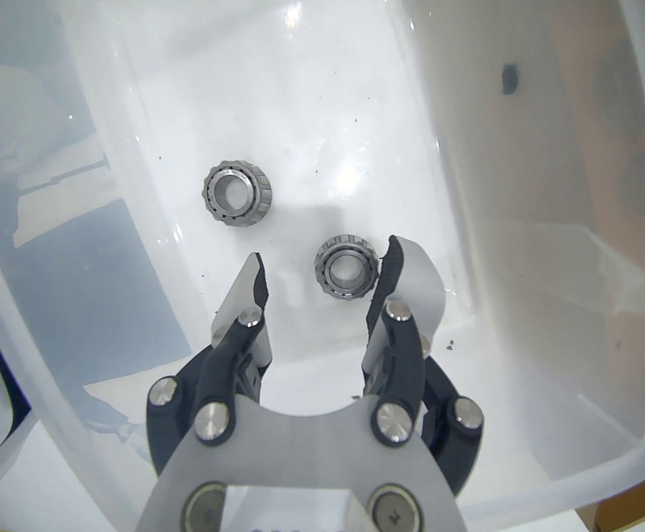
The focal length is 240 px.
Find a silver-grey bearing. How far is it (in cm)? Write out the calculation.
Position in the image: (256, 205)
Edge pixels: (202, 193), (271, 193)
Span in the image = 271 - 202 = 69 px
True span ≈ 3.8 cm
Distance from the camera = focal length * true span / span in the image = 240 * 3.8 / 69 = 13.2 cm
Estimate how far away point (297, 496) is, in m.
0.04
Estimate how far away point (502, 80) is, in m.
0.09
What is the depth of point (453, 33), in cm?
9.9
